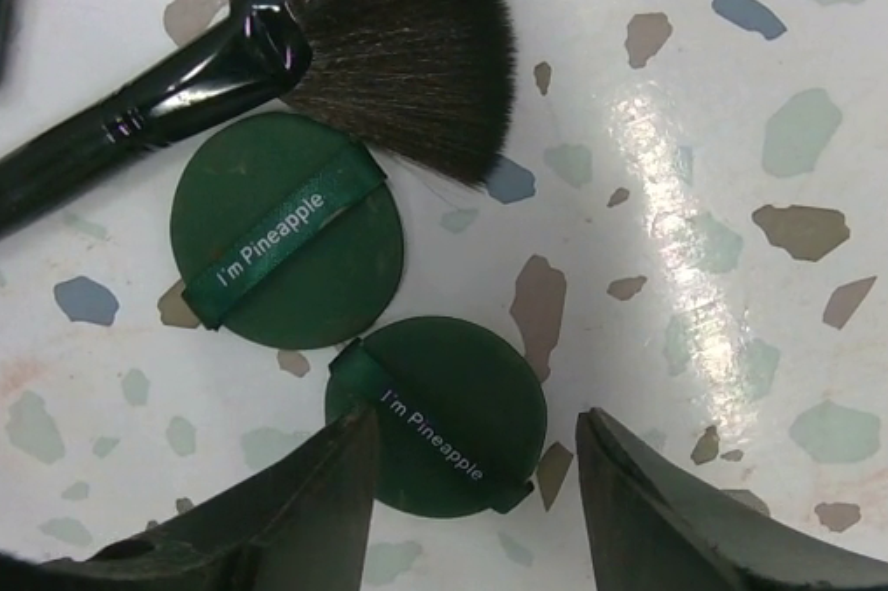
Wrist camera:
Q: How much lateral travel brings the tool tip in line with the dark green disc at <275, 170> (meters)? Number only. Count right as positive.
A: -0.042
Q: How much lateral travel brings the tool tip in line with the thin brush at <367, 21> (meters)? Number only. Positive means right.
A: -0.020
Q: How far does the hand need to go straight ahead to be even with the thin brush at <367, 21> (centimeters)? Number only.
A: 4.8
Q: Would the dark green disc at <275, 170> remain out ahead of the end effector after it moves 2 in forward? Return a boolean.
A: false
